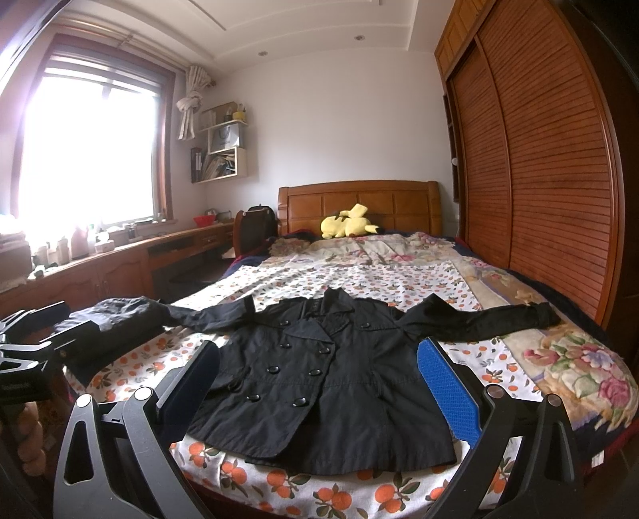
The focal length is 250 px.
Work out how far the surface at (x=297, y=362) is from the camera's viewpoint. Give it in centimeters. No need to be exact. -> 52 centimeters
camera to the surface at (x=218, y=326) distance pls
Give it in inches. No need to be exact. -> 27 inches
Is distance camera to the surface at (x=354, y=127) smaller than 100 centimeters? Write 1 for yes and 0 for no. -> 0
